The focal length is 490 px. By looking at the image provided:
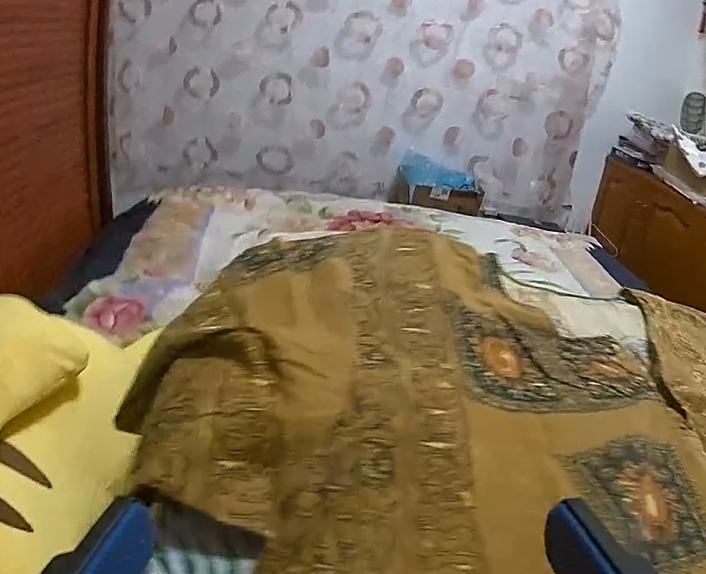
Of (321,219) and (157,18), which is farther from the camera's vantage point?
(157,18)

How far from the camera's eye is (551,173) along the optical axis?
7.035ft

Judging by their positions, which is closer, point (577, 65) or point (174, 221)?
point (174, 221)

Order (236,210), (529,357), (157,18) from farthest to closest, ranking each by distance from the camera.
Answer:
(157,18) → (236,210) → (529,357)

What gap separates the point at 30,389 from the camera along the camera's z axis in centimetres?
33.2

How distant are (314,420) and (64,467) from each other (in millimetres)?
274

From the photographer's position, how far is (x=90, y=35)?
90.1 cm

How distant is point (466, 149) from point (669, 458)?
2.010 metres

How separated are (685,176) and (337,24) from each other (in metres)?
1.536

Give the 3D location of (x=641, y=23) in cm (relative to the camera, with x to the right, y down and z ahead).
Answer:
(138.1, -135.4, 180.4)

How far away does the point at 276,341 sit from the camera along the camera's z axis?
0.241 m

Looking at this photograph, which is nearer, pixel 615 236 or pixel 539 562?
pixel 539 562

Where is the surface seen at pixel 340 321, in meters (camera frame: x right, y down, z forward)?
(-0.007, 0.020, 0.278)

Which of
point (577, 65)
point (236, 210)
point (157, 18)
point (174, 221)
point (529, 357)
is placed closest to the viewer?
point (529, 357)

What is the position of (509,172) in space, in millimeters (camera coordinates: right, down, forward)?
(720, -550, 2139)

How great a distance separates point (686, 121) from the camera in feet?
6.430

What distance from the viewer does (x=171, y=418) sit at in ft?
0.668

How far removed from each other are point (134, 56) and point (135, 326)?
163.1cm

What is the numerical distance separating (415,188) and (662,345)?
1.643m

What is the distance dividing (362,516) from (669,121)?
2.670 meters

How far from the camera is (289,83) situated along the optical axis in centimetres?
190.2

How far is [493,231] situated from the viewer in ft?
4.758

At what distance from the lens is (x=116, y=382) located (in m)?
0.443
